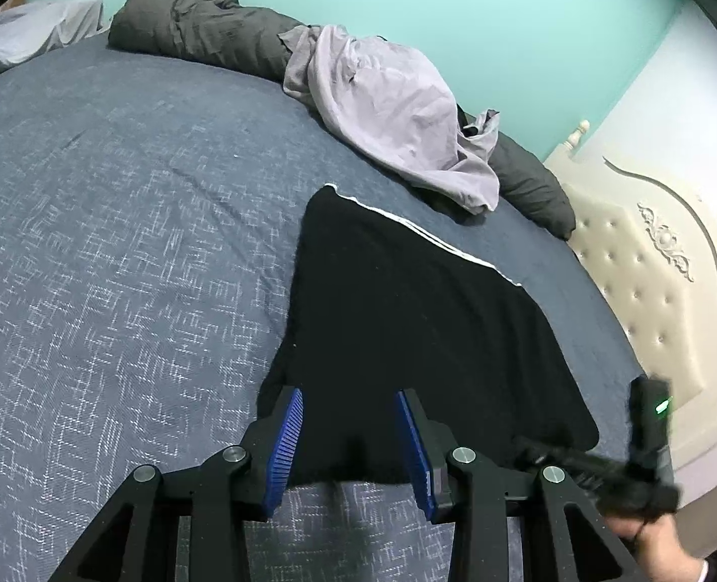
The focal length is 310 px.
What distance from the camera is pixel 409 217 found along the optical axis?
1.522ft

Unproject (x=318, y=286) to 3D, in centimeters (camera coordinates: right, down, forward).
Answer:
(-3.0, -0.3, 23.4)

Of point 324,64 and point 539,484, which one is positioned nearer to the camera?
point 539,484

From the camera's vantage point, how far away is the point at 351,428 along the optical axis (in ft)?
0.573

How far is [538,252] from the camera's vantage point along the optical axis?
2.753 ft

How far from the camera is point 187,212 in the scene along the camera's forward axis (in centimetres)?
23.2

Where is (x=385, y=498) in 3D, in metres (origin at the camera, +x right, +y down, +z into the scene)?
(0.018, 0.134, 0.170)

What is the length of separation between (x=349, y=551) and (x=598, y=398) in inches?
23.25

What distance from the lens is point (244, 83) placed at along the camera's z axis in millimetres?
541

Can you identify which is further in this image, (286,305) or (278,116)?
(278,116)

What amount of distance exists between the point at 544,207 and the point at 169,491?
1264 millimetres

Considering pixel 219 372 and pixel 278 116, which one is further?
pixel 278 116

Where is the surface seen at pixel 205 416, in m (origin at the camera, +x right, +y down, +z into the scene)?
(-0.087, 0.070, 0.150)

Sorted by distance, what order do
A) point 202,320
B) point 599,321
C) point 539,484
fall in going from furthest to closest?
1. point 599,321
2. point 202,320
3. point 539,484

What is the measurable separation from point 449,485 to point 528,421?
28.3 cm

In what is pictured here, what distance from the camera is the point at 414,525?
16.3cm

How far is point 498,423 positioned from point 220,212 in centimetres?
31.6

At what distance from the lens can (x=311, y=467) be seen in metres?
0.153

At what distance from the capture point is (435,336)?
0.895 feet

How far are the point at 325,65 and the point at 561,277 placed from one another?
859 millimetres

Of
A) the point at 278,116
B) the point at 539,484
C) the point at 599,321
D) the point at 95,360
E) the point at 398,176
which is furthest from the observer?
the point at 599,321

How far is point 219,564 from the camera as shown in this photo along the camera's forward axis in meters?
0.036

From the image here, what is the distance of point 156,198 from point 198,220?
0.049 metres
